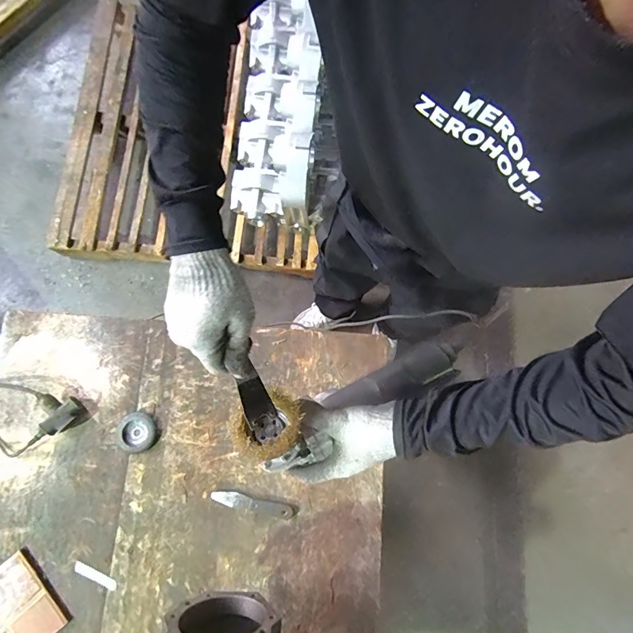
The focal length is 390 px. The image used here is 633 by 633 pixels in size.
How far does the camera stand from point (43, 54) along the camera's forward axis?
5.371 ft

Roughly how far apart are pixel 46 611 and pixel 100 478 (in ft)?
0.885

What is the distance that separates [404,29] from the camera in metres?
0.231

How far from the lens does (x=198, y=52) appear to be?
0.316m

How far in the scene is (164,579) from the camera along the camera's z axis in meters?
0.821

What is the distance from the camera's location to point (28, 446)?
86.1 cm

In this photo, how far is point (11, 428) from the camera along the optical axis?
0.893m

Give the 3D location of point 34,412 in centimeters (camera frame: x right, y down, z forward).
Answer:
(-65.4, 22.4, 89.6)

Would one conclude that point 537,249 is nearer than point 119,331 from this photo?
Yes

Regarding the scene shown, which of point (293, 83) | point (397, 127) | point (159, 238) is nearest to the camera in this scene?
point (397, 127)

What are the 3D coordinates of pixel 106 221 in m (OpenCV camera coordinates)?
(-0.769, -0.347, 1.415)

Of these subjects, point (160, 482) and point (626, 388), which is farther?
point (160, 482)

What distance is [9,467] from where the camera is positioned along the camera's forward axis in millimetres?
875

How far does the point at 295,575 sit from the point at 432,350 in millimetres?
643

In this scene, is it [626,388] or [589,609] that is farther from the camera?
[589,609]

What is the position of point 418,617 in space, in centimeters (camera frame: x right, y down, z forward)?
(32.1, 95.0, 121.6)

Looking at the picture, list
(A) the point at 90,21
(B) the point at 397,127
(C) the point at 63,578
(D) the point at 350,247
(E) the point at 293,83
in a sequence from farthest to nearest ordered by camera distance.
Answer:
(A) the point at 90,21, (E) the point at 293,83, (C) the point at 63,578, (D) the point at 350,247, (B) the point at 397,127

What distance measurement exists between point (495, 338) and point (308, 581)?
103.6cm

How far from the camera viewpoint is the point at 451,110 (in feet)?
0.837

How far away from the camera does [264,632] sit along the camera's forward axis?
0.618 meters

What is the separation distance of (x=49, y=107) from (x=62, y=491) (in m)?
1.599

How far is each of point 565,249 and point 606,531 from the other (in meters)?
1.507

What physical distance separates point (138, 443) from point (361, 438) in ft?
2.203
